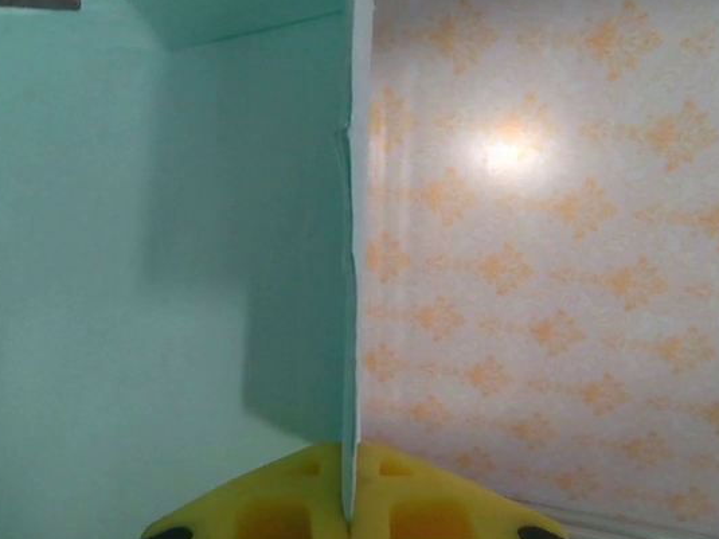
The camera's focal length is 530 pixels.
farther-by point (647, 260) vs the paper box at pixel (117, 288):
38.0 cm
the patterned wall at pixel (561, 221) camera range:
49.7 cm
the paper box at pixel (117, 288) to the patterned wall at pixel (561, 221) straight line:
45.5 cm
